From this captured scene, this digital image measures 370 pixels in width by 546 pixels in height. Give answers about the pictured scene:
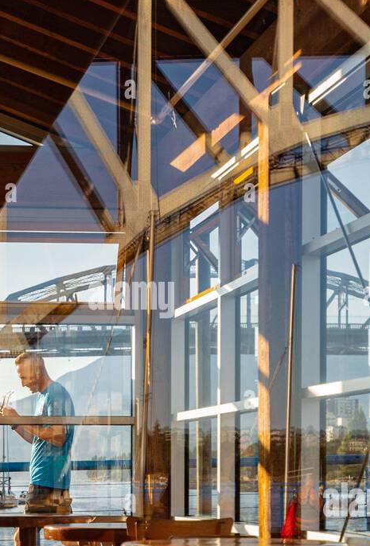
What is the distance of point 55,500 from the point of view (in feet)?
24.9

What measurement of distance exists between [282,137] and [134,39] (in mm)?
1265

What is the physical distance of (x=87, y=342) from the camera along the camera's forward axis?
25.2ft

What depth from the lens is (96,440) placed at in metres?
7.72

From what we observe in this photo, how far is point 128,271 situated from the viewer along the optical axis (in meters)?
7.53

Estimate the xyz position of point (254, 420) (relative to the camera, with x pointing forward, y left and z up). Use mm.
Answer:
(6143, -365, -777)

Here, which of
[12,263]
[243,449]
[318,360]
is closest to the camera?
[318,360]

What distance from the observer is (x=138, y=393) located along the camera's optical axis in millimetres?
7635

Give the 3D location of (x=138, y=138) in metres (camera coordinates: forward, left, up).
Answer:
(7.24, 0.29, 0.82)

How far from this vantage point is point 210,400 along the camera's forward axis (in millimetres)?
6781

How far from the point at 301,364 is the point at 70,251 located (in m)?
2.44

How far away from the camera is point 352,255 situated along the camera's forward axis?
4958 mm

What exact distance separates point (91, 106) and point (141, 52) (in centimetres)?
53

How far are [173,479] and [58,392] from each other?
1027 mm

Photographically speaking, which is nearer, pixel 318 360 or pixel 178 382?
pixel 318 360

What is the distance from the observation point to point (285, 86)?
18.9ft

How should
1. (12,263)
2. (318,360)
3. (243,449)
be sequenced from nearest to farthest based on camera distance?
(318,360)
(243,449)
(12,263)

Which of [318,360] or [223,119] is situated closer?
[318,360]

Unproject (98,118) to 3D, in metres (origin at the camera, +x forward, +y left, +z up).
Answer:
(7.20, 0.53, 0.95)

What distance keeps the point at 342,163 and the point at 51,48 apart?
1.92 metres

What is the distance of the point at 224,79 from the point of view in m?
6.33

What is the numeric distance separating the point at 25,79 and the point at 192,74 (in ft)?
3.13

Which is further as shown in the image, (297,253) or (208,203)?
(208,203)
